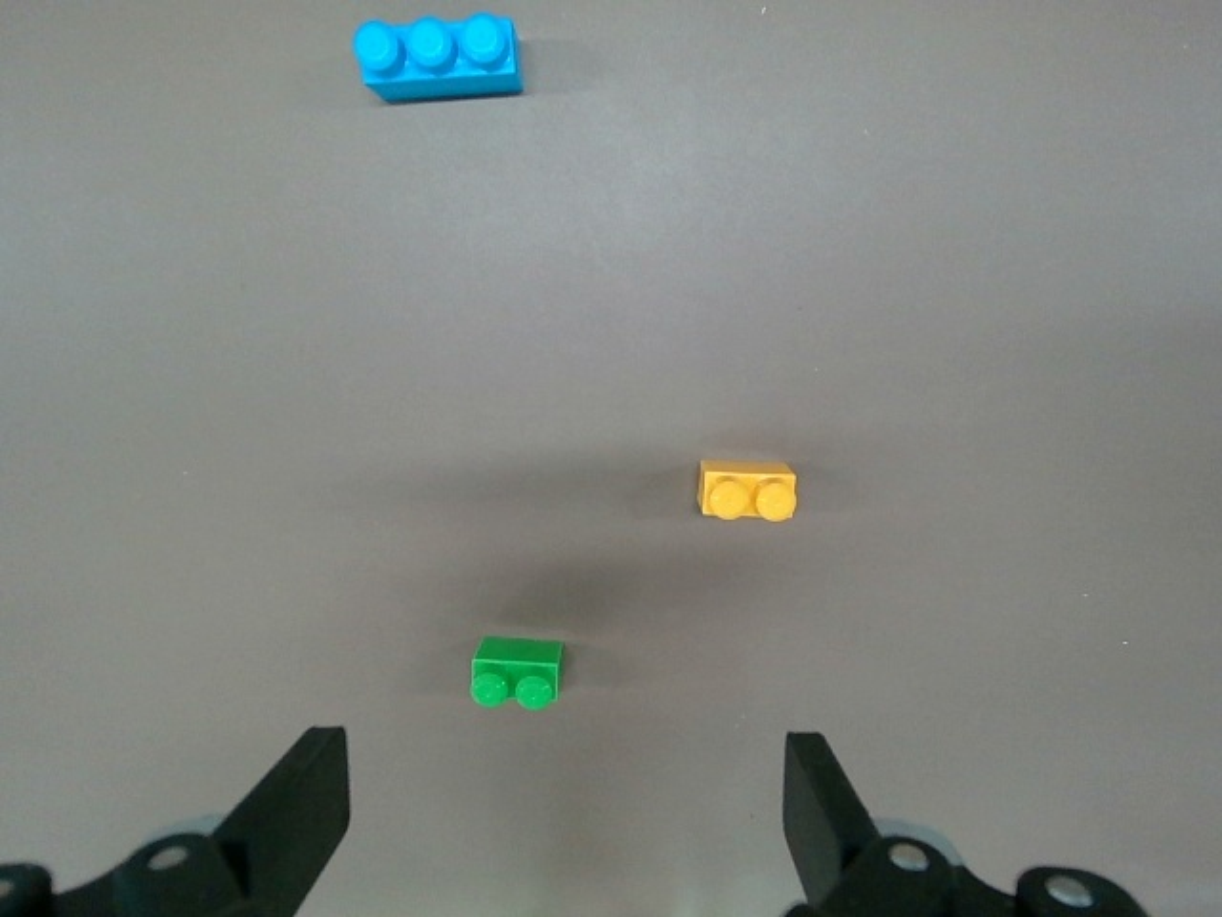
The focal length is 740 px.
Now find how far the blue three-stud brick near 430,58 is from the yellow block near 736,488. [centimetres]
Approx. 32.3 centimetres
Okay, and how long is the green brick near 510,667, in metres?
Approx. 0.064 metres
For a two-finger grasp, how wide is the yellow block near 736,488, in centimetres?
Approx. 3.8 centimetres
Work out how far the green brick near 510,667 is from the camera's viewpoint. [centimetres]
Approx. 53.2 centimetres
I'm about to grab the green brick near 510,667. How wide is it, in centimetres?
Approx. 4.4 centimetres
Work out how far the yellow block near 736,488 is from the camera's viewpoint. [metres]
Approx. 0.494 metres
